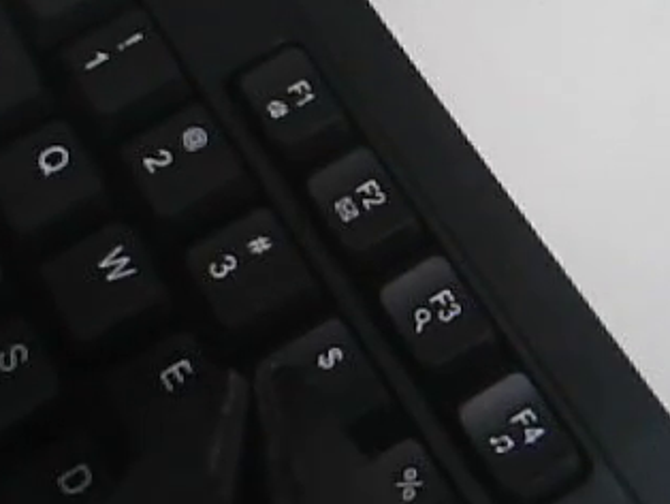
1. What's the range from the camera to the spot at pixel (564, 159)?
~17.9 cm
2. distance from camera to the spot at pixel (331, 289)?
~15.4 cm
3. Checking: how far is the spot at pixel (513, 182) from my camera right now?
~17.7 cm
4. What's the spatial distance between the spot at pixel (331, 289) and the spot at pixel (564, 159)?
~5.0 cm
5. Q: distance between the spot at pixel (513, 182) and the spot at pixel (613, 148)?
~1.8 cm
